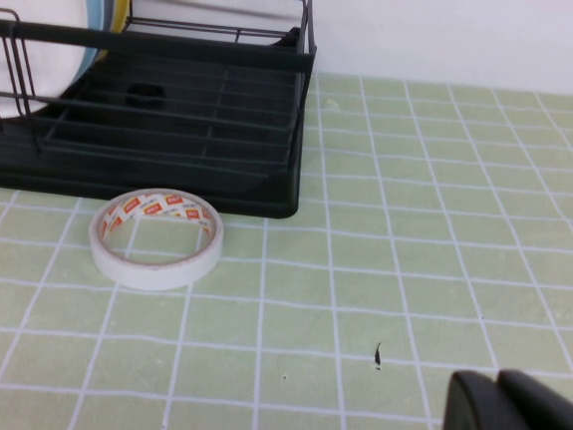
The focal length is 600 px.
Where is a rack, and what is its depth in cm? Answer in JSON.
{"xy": [195, 115], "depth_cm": 53.6}
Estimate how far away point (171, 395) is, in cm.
34.5
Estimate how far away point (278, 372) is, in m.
0.36
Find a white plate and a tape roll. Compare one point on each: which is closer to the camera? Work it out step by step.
White plate: at (56, 62), depth ≈ 49.8 cm
Tape roll: at (146, 276), depth ≈ 39.4 cm
Depths: 39.4 < 49.8
Closer: tape roll
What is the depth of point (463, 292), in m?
0.43
